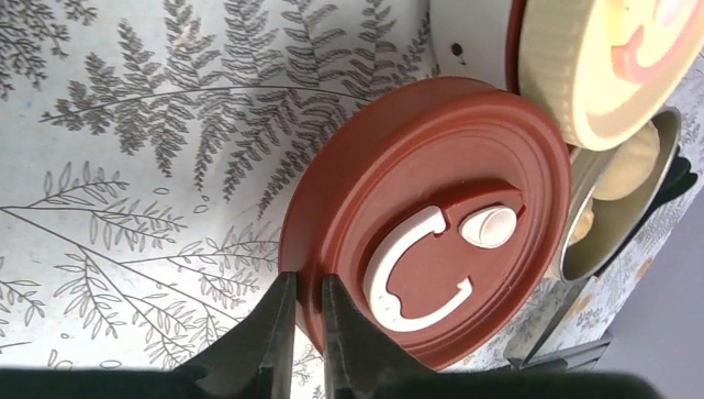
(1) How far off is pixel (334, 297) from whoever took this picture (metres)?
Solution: I'd estimate 0.114 m.
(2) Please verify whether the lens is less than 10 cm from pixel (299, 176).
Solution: no
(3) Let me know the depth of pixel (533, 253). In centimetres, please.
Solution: That's 19.4 cm.
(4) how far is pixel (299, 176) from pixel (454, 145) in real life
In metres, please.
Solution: roughly 0.066 m
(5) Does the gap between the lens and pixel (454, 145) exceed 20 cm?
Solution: no
